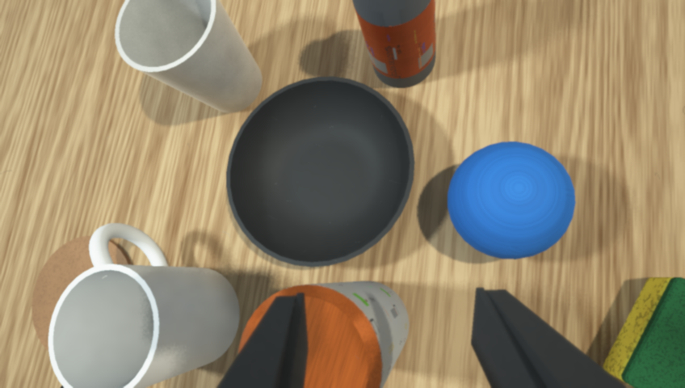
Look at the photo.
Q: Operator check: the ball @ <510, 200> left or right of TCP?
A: Right.
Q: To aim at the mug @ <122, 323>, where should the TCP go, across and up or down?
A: 6.3 inches to the left, then 4.3 inches down.
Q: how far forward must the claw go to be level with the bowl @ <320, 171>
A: Approx. 7.7 inches.
